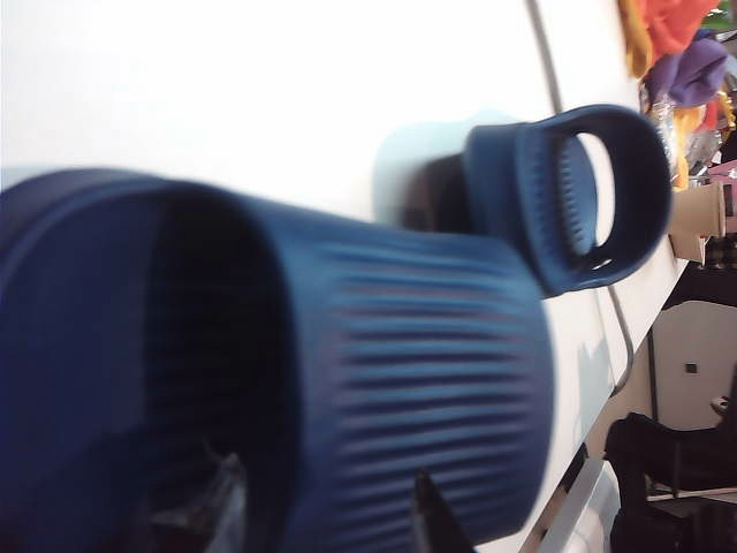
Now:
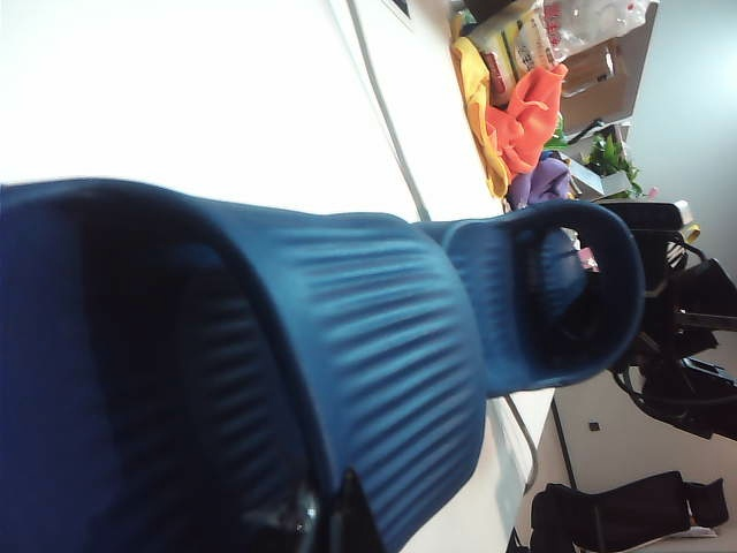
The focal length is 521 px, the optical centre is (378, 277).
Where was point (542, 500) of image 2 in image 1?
[621, 427]
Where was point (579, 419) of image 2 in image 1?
[676, 361]
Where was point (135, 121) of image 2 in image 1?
out of view
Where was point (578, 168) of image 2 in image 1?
[735, 66]
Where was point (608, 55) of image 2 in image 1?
out of view
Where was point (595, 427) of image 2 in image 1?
[693, 370]
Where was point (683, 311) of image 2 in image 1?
out of view
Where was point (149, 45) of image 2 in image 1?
out of view
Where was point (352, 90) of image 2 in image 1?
out of view
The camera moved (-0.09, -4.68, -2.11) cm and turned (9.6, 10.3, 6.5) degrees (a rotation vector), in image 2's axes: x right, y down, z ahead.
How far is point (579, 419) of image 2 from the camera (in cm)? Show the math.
Match in image 1: (676, 361)
Lens distortion: small
With the camera's turn undone = (676, 361) rotated by (-9.6, -10.3, -6.5) degrees = (582, 415)
Disparity in y = 415 - 419 = -4 px, too small to triangulate
Depth by eye: about 331.5 cm
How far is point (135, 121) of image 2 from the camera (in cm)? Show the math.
Match in image 1: out of view, so can't triangulate
Depth by eye: about 20.2 cm
